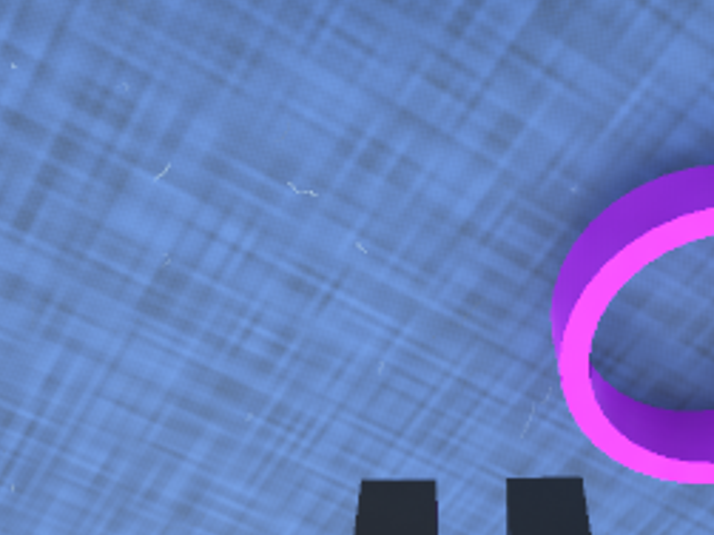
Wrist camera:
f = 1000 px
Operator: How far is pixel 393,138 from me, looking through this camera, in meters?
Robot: 0.26 meters.
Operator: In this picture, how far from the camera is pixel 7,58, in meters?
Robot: 0.26 meters.
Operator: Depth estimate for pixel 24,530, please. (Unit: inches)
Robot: 13 inches.
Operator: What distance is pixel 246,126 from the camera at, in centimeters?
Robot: 26 centimeters.
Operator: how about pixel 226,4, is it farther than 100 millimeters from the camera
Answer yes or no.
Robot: Yes.
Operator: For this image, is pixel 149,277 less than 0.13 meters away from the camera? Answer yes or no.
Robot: No.
